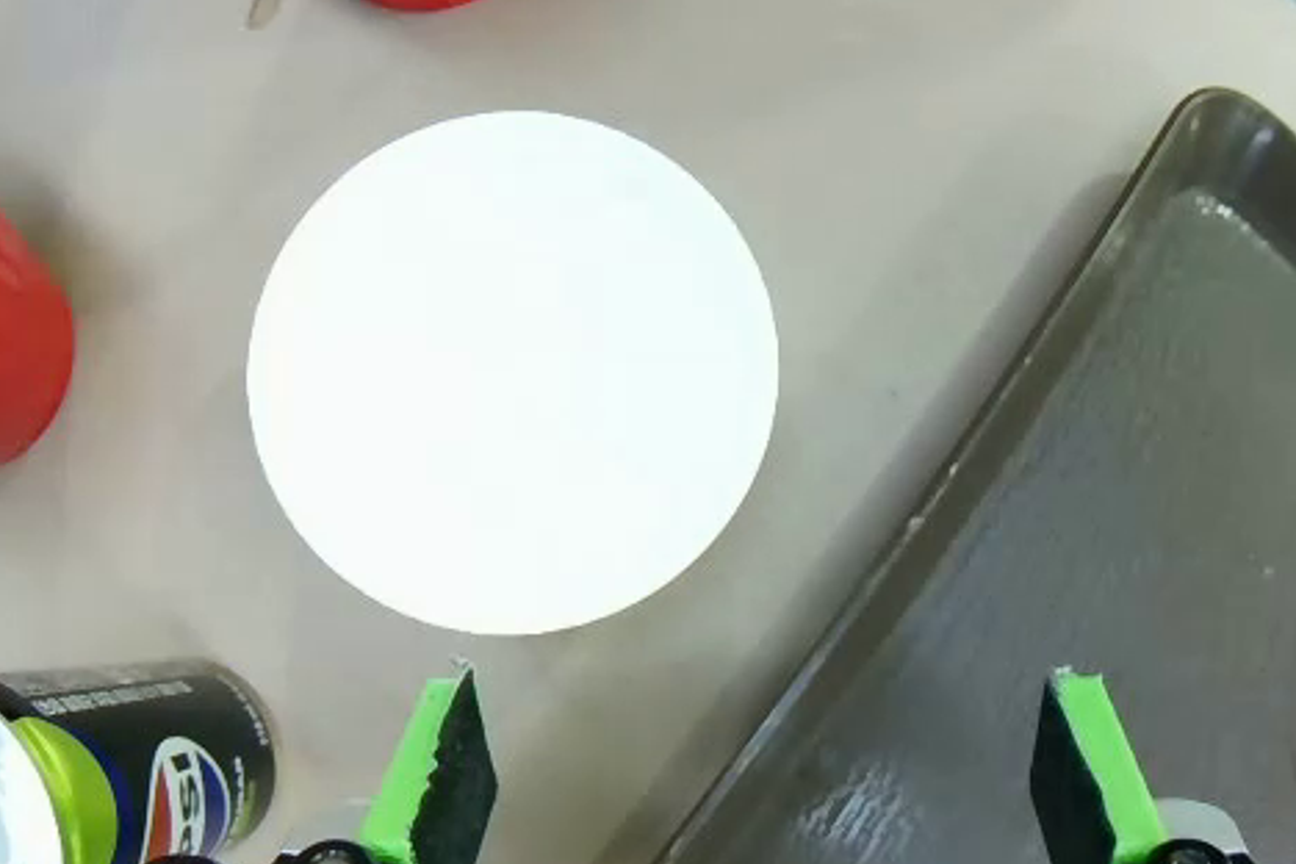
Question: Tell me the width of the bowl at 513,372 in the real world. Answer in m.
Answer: Around 0.113m

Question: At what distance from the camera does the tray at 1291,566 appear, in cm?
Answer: Around 26.8cm

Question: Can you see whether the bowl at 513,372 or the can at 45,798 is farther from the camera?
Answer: The bowl

